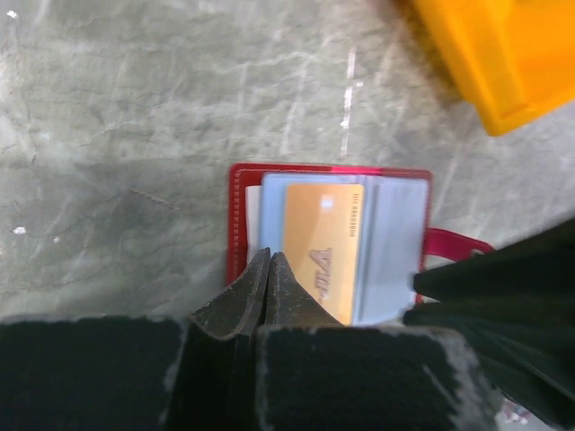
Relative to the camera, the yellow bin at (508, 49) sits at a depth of 0.200 m.
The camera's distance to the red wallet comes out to 0.258 m.
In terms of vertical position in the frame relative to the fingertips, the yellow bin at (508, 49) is further up.
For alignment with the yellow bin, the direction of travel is right.
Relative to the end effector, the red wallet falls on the right.
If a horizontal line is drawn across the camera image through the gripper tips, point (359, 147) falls above it.
